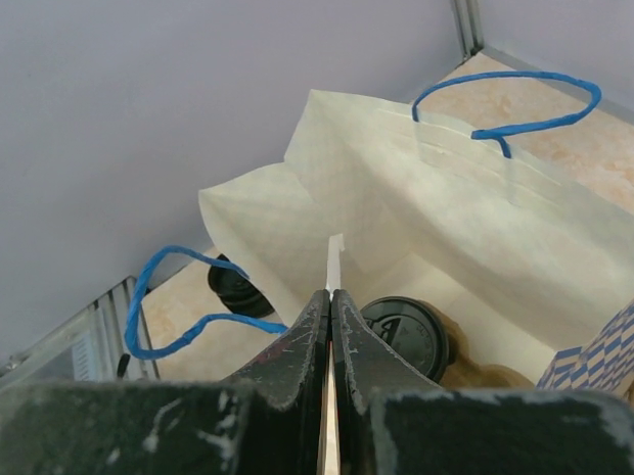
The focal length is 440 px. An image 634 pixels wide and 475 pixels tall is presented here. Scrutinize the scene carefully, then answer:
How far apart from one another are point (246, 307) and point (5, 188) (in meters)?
0.363

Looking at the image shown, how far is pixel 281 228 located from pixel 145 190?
39.3cm

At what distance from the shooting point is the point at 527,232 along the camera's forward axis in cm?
28.8

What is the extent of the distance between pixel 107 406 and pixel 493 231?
0.326 meters

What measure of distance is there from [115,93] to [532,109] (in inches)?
22.71

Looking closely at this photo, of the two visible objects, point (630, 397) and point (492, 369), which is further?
point (492, 369)

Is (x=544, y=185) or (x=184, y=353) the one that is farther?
(x=184, y=353)

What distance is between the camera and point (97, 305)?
2.525ft

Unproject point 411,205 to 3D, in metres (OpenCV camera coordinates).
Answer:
(0.087, -0.029, 0.398)

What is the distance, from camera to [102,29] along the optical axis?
549mm

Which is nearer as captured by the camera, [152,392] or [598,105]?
[152,392]

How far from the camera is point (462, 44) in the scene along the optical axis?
0.772m

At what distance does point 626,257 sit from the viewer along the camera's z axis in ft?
0.730

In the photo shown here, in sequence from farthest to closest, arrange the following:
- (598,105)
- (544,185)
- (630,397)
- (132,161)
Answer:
(132,161)
(598,105)
(630,397)
(544,185)

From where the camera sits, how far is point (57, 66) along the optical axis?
554 mm

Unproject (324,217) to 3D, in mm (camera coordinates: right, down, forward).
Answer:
(8, -18, 395)

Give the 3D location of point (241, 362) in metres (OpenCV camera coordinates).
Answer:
(-0.098, 0.164, 0.587)

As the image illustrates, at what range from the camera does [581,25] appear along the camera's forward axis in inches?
21.54

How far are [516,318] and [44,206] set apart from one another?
0.639 meters

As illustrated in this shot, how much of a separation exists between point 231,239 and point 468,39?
0.632 metres

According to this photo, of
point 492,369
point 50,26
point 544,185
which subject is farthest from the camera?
point 50,26

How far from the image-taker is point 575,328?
1.066ft

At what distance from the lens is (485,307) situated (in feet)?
1.587
